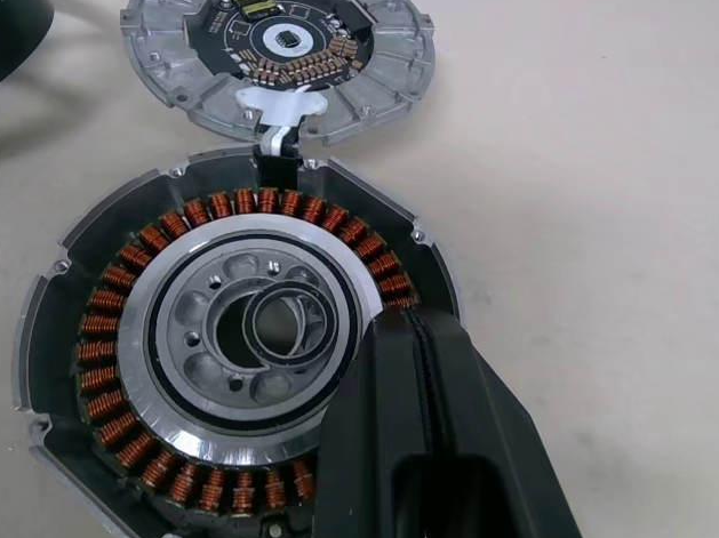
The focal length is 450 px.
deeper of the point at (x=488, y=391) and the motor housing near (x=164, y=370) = the motor housing near (x=164, y=370)
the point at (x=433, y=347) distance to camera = 71 mm
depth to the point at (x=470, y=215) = 144 mm
